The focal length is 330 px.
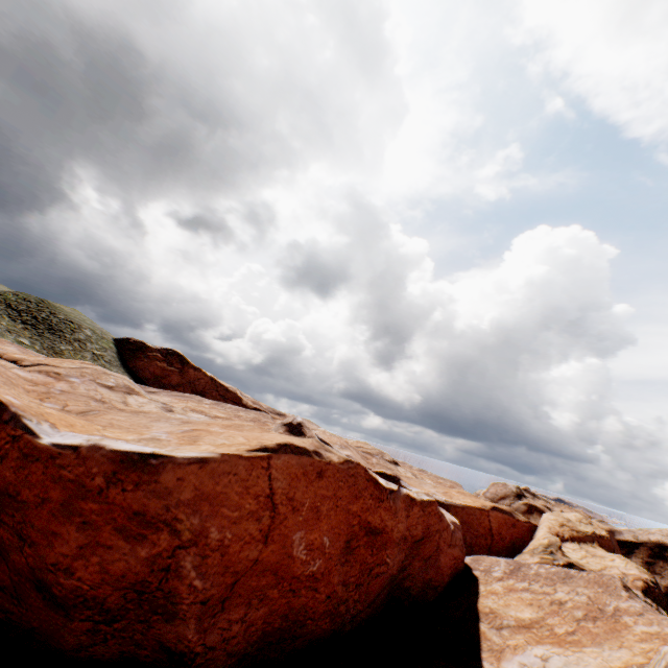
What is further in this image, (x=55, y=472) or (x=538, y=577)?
(x=538, y=577)

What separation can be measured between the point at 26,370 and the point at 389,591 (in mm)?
22999

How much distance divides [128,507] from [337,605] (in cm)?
1084

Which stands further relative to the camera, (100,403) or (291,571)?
(100,403)

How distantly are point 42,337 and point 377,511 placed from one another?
1844 inches

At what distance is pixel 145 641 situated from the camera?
429 inches

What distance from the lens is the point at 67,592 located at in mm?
9852

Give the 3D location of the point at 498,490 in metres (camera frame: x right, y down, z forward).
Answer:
(25.82, 24.51, 52.47)

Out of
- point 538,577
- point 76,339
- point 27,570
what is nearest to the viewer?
point 27,570

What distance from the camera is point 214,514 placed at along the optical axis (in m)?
10.8

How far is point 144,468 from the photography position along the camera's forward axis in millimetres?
9734

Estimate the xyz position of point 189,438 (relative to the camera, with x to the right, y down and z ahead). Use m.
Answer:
(-5.72, 4.15, 13.22)

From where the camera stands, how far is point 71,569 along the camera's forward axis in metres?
9.66

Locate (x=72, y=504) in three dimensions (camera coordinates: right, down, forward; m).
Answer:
(-7.39, 4.82, 9.44)

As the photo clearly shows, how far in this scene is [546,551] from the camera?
29422 millimetres

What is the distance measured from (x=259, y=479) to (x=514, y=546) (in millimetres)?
34587

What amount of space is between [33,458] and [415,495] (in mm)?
18154

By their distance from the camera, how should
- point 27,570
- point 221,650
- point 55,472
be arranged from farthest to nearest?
point 221,650, point 27,570, point 55,472

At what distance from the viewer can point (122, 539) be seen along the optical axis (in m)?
9.73

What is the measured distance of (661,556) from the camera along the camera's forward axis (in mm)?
35750

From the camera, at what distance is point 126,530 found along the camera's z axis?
31.9 ft

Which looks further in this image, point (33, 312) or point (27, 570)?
point (33, 312)

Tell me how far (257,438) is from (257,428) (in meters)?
3.09
